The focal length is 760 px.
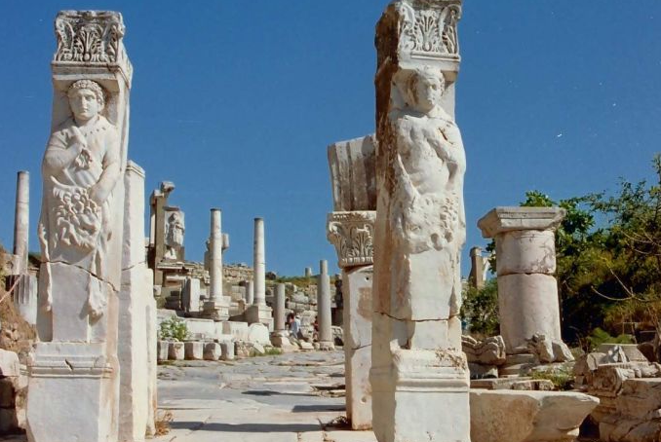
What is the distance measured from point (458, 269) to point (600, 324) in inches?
525

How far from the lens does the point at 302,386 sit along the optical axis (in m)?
15.1

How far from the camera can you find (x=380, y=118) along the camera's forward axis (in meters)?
5.25

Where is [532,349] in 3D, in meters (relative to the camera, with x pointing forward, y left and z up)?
(11.87, -3.12, -1.98)

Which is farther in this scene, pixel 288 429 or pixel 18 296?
pixel 18 296

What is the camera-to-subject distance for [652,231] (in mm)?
13048

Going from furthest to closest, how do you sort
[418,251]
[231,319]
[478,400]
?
[231,319] > [478,400] > [418,251]

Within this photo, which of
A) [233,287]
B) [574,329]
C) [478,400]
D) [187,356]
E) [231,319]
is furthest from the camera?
[233,287]

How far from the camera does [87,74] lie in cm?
504

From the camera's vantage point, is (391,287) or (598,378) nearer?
(391,287)

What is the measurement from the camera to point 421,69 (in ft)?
15.8

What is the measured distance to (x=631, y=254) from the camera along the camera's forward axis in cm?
1559

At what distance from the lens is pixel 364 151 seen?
8578mm

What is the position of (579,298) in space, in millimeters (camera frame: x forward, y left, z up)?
(17438, -5637, -1757)

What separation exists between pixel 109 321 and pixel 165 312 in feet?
77.4

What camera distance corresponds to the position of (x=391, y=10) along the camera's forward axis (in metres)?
5.04

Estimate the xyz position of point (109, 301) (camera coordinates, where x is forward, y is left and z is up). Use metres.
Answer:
(4.88, 1.43, -0.52)

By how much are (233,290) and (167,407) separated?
1332 inches

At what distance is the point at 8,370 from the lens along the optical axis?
7.58 metres

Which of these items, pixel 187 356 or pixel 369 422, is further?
pixel 187 356

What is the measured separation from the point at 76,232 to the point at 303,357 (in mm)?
22541

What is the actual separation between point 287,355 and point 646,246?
51.0 ft

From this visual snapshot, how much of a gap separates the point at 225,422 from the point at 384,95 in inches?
197
